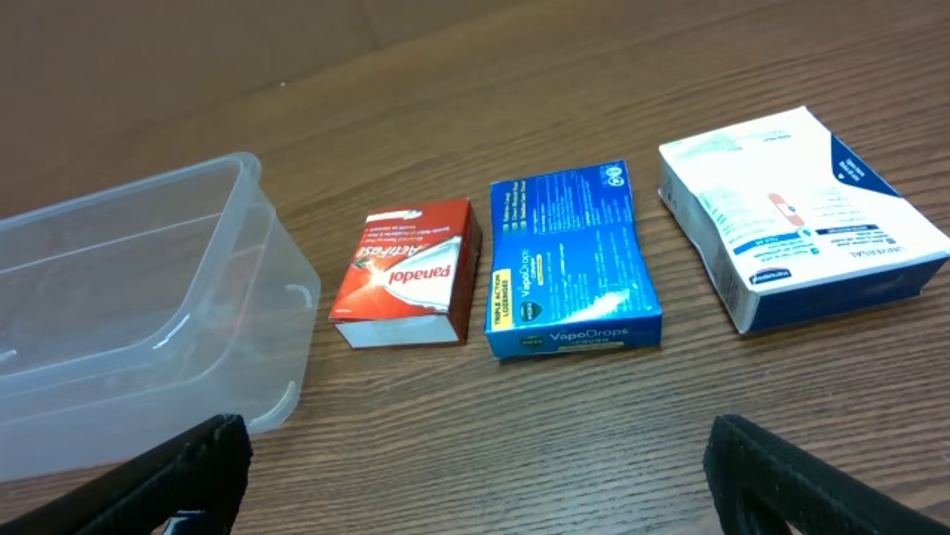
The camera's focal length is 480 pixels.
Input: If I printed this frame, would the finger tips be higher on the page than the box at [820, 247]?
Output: no
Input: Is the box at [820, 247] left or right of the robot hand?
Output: right
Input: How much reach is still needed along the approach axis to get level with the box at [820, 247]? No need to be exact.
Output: 12 cm
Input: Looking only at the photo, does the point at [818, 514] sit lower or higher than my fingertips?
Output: lower
